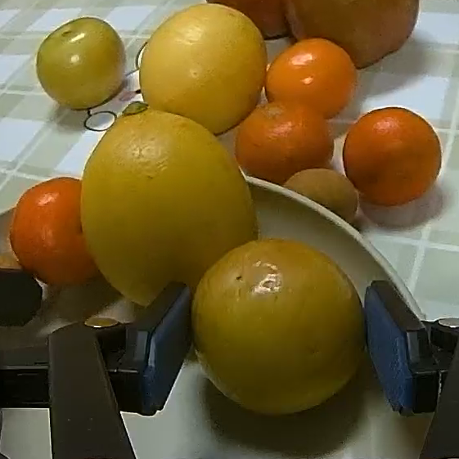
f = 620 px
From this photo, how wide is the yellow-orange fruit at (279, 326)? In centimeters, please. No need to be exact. 4 centimeters
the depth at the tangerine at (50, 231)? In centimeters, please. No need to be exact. 19 centimeters
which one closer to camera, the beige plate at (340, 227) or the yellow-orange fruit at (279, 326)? the yellow-orange fruit
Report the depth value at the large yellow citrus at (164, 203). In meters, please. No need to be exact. 0.16 meters
